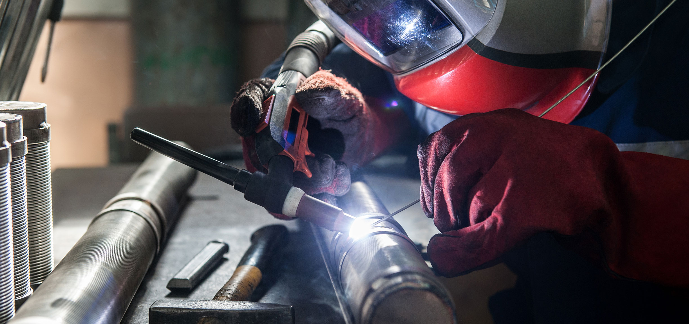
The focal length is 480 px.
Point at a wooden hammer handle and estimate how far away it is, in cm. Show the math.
Position in the image: (254, 263)
Edge pixels: (227, 300), (280, 225)
Apparent span = sqrt((280 - 227)^2 + (300 - 225)^2) = 92 px
True span: about 10.8 cm
Depth = focal length * true span / apparent span = 480 * 10.8 / 92 = 56.3 cm
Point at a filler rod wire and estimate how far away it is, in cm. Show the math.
Position in the image: (395, 212)
Edge pixels: (371, 225), (420, 199)
Apparent span = sqrt((420 - 371)^2 + (225 - 199)^2) = 55 px
True span: about 5.9 cm
Depth = focal length * true span / apparent span = 480 * 5.9 / 55 = 51.5 cm
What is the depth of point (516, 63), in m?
0.486
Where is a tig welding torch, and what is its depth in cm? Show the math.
Position in the image: (255, 183)
Edge pixels: (131, 131), (351, 222)
Apparent span = sqrt((351 - 131)^2 + (222 - 131)^2) = 238 px
True span: about 23.3 cm
Depth = focal length * true span / apparent span = 480 * 23.3 / 238 = 47.0 cm
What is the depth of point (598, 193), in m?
0.392
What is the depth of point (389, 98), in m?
0.763
